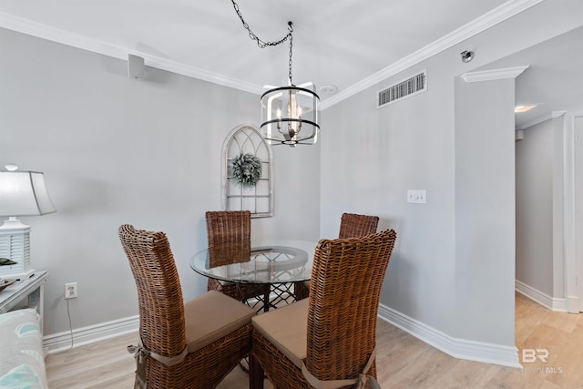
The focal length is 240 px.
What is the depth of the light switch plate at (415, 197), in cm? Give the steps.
Opposite edges: (407, 196), (426, 196)
Actual size ≈ 17.5 cm
Size in the image = 426 − 407 = 19 px
Distance = focal length × actual size / size in the image = 240 × 17.5 / 19 = 221.1 cm
